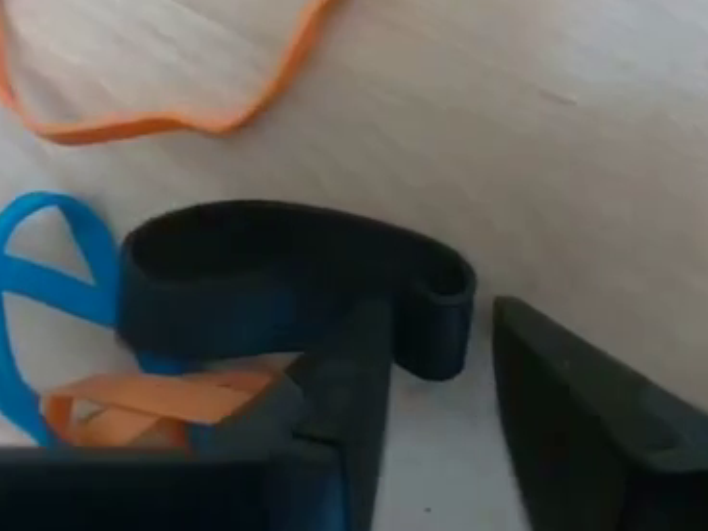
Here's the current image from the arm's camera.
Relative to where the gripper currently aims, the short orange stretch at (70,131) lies 6.2 centimetres left and 3.3 centimetres up.
